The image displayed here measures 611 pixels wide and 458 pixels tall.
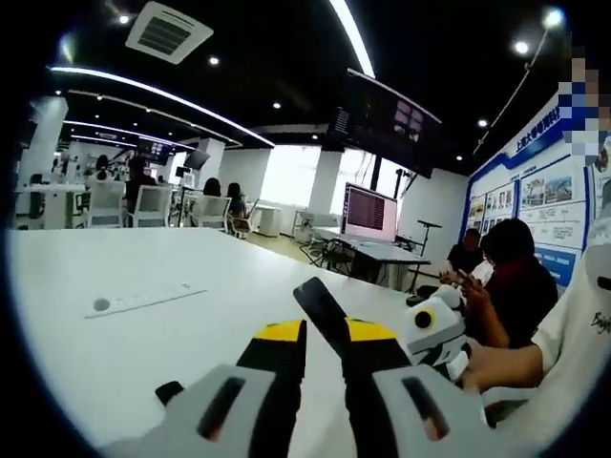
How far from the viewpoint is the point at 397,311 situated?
48.3 centimetres

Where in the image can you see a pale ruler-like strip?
(143,299)

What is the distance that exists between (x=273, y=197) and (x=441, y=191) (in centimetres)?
411.4

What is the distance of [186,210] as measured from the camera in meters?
3.009

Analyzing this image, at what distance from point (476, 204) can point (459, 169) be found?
1.093 m

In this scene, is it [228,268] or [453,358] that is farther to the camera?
[228,268]

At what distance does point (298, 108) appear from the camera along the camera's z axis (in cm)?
332.8

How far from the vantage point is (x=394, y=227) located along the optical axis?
992 mm

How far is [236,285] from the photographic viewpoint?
17.60 inches

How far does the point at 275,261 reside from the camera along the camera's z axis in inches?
28.21

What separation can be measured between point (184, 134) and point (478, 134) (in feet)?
24.577

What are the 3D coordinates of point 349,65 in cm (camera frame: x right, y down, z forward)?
(38.1, -217.5, 192.9)

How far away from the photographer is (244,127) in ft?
13.478

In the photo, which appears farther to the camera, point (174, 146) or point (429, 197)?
point (174, 146)

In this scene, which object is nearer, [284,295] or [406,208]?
[284,295]

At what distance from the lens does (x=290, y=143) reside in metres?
4.983

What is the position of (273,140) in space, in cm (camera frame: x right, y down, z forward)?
(-129.4, -250.5, 500.9)
